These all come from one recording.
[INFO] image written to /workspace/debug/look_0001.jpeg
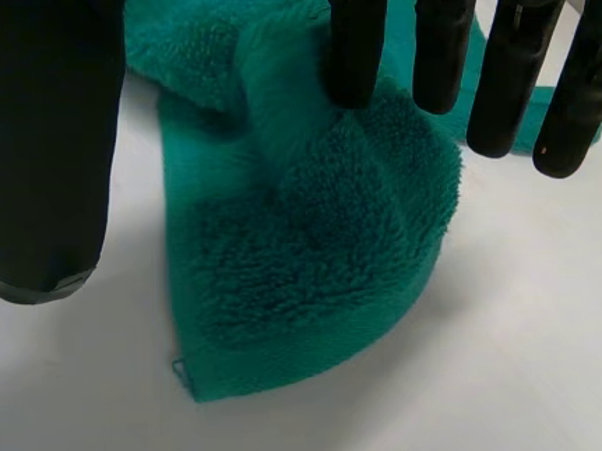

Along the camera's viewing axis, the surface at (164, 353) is 5.5 in out.
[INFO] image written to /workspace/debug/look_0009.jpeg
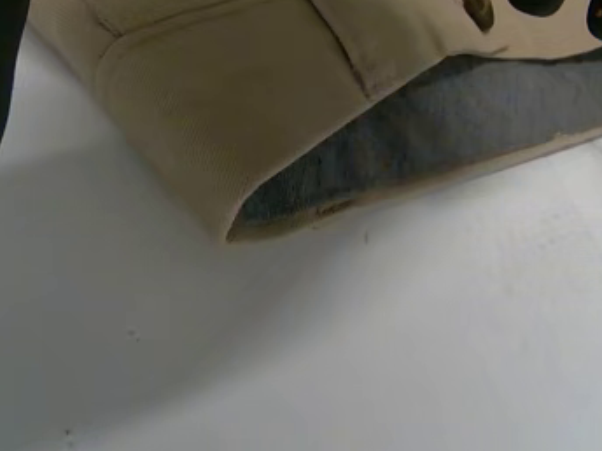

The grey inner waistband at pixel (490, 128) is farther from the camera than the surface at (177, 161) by 2.9 in.
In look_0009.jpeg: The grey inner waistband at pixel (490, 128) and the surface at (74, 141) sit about 5.2 in from each other.
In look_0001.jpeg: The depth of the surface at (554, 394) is 7.8 in.
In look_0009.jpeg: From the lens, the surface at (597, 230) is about 9.5 in away.
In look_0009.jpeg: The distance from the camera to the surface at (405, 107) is 7.9 in.
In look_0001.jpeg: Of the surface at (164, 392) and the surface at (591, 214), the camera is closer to the surface at (164, 392).
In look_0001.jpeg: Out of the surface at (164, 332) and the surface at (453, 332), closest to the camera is the surface at (164, 332).
